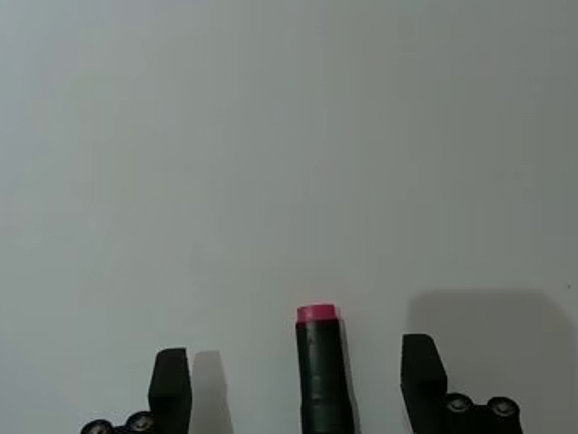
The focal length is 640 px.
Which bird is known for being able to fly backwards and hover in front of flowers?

The hummingbird can fly backwards and hover in front of flowers.

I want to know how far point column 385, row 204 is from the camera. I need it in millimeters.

Point column 385, row 204 has a depth from the camera of 245 mm.

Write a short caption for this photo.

A gripper's two black fingers hover on either side of an object on a pale surface.

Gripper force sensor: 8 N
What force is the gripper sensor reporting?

The gripper force sensor reports 8 N.

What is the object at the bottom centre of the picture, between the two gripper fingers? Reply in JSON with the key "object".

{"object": "black marker or pen with a pink end"}

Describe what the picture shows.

A wrist camera looks down at a plain pale surface, where a dark, pen-like object with a pink end lies between two black gripper fingers.

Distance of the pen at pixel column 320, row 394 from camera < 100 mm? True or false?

False

